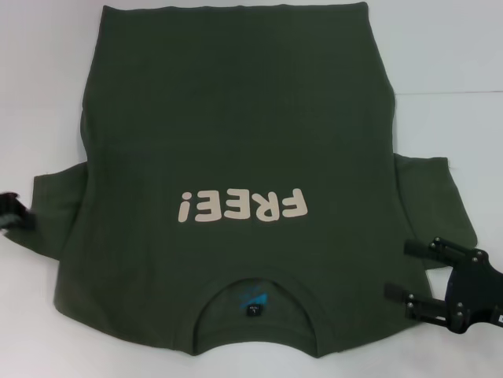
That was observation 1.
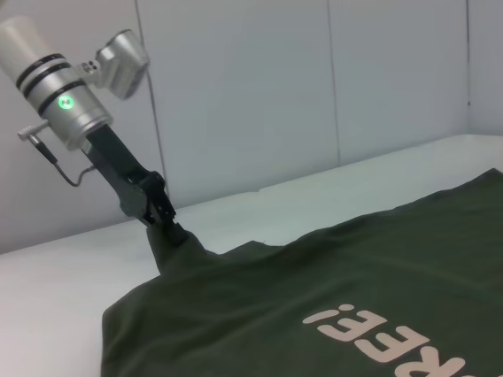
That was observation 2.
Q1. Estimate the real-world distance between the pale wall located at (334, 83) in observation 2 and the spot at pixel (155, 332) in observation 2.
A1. Roughly 75.4 centimeters.

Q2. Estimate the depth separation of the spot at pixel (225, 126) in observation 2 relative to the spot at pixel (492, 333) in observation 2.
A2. Roughly 58.1 centimeters.

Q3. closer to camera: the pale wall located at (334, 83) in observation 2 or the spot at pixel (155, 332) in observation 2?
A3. The spot at pixel (155, 332) in observation 2.

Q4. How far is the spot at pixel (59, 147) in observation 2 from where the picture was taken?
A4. Roughly 85.9 centimeters.

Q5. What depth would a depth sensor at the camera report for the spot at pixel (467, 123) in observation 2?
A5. Roughly 129.3 centimeters.

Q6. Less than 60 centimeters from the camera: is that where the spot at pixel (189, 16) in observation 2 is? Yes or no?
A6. No.

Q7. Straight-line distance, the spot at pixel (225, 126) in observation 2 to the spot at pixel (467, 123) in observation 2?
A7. Roughly 64.5 centimeters.

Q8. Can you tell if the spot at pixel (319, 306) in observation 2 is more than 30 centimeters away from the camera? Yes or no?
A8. Yes.

